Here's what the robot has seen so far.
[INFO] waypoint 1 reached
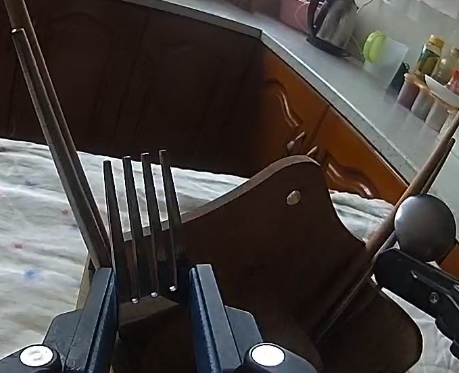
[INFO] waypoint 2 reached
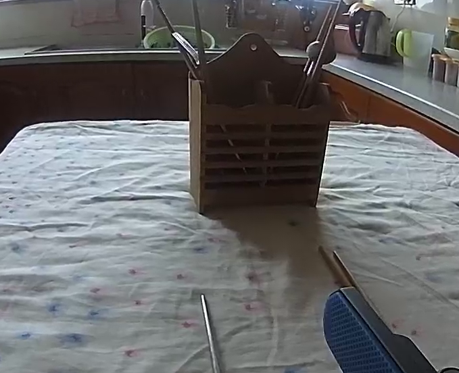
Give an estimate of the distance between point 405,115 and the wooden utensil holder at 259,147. 71.7 cm
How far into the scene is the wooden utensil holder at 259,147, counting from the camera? 43.6 cm
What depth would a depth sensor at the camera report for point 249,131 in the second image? 42.6 cm
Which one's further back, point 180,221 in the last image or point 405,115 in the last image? point 405,115 in the last image
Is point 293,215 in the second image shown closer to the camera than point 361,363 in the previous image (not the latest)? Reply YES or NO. NO
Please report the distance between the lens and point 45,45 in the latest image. 186.8 cm
